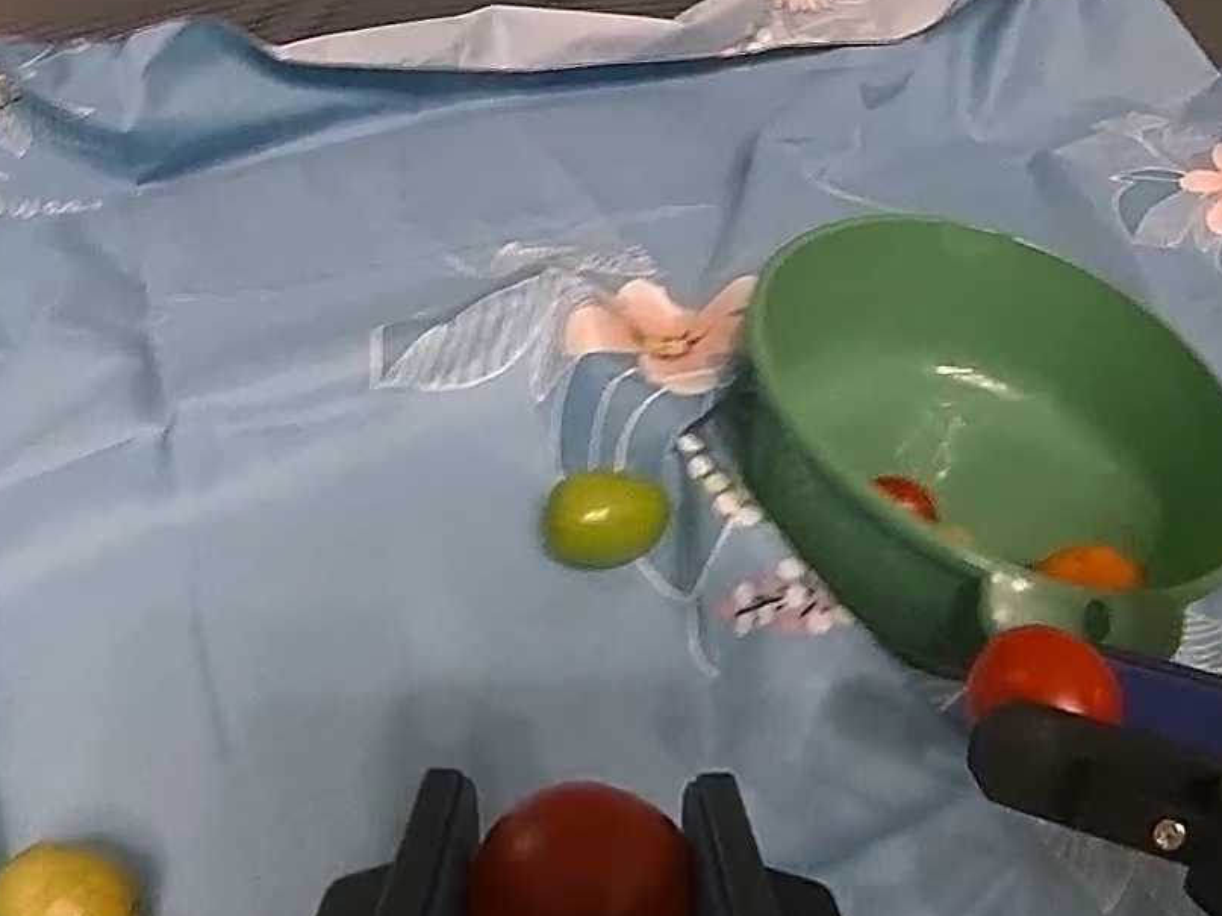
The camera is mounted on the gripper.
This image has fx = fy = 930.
Is the green tomato at (600, 517)'s width under 60 mm? Yes or no?
Answer: Yes
distance camera the green tomato at (600, 517)
Give it in millimeters.
Answer: 310 mm
Which lies at the greater depth: the blue flowered cloth or the dark red tomato at (583, 878)?
Answer: The blue flowered cloth
